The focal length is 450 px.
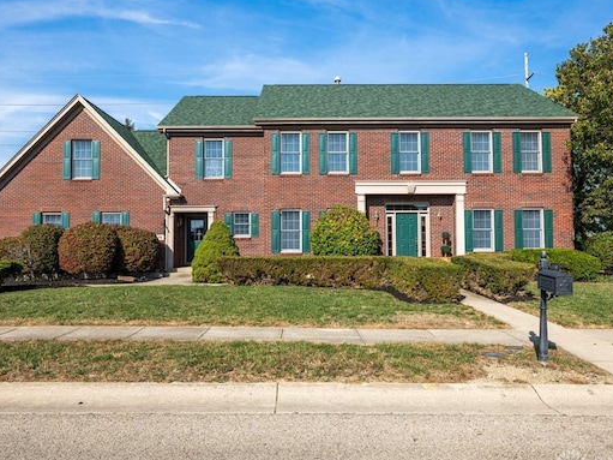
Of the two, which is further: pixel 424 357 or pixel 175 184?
pixel 175 184

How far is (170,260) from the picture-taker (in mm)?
19803

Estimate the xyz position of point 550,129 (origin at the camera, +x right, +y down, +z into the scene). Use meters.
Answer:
(10.93, -4.53, 20.07)

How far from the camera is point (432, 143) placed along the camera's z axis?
2009 centimetres

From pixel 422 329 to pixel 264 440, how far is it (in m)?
5.15

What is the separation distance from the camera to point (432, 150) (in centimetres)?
2009

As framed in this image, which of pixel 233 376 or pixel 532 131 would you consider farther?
pixel 532 131

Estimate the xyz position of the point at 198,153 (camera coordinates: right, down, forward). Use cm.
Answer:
(-495, -353, 2035)

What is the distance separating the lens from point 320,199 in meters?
19.9

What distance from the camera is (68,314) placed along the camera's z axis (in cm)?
987

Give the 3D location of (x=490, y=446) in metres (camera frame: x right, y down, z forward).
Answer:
(1.68, 1.98, 4.12)

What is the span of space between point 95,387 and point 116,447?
1631mm

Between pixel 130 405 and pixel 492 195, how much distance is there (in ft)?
60.4

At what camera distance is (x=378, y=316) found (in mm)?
9771

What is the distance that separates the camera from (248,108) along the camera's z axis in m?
22.0

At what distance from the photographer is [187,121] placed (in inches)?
806

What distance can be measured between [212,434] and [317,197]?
1601cm

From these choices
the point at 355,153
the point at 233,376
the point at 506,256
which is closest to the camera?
the point at 233,376

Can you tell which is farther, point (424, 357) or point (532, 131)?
point (532, 131)

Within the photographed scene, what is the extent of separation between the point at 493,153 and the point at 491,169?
2.51ft

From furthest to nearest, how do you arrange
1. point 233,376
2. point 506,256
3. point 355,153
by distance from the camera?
point 355,153
point 506,256
point 233,376

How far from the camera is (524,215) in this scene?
20.1 m

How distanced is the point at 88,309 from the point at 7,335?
7.47ft
